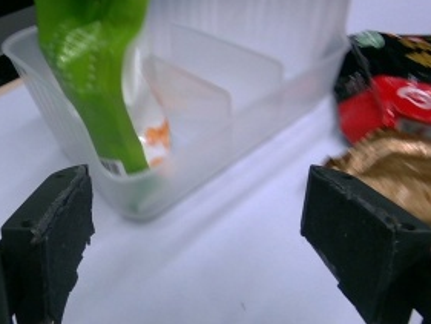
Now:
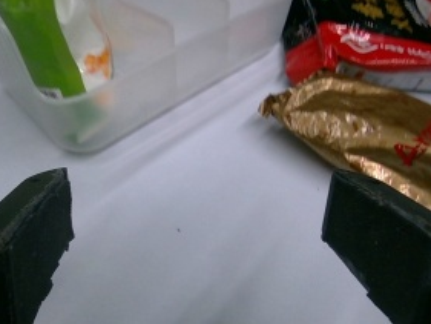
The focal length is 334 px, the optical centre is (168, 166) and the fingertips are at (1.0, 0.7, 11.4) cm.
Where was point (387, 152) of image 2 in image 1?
out of view
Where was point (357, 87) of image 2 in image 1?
[424, 149]
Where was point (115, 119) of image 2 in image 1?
[173, 185]
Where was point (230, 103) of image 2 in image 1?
[285, 161]
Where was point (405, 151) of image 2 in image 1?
out of view
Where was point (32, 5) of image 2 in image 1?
[100, 88]
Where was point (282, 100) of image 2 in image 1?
[342, 163]
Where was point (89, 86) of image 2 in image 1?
[150, 158]
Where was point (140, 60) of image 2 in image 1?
[193, 121]
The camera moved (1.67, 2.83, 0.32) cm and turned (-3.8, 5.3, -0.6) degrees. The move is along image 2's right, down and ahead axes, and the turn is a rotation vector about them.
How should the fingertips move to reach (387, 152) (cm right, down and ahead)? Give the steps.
Same point in image 1: out of view, so can't triangulate
Estimated depth ≈ 18.1 cm
Right of the camera = (x - centre x) * depth / focal length = (387 - 168) * 18.1 / 334 = 11.9 cm
Down from the camera = (y - centre y) * depth / focal length = (152 - 166) * 18.1 / 334 = -0.8 cm
Offset = (right, down, depth) - fingertips = (11.9, -0.8, 18.1) - (1.0, 0.7, 11.4) = (10.9, -1.5, 6.7) cm
If I closed now, would that point be between the fingertips? no
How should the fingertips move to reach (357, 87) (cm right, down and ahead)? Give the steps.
Same point in image 1: (424, 149)
Lens distortion: small
Corrected for the turn = (424, 149) rotated by (3.8, -5.3, 0.6) degrees = (379, 131)
Disparity in y = 131 - 87 = 44 px
Pixels from centre = 131 - 166 = -35 px
Depth = (focal length * move down - pixels from centre * move ahead) / disparity = (334 * 2.83 - (-35) * 0.32) / 44 = (945.22 - (-11.2)) / 44 = 956.42 / 44 = 21.7 cm
Right of the camera = (x - centre x) * depth / focal length = (357 - 168) * 21.7 / 334 = 12.3 cm
Down from the camera = (y - centre y) * depth / focal length = (87 - 166) * 21.7 / 334 = -5.1 cm
Offset = (right, down, depth) - fingertips = (12.3, -5.1, 21.7) - (1.0, 0.7, 11.4) = (11.3, -5.8, 10.3) cm
If I closed now, would that point be between the fingertips? no
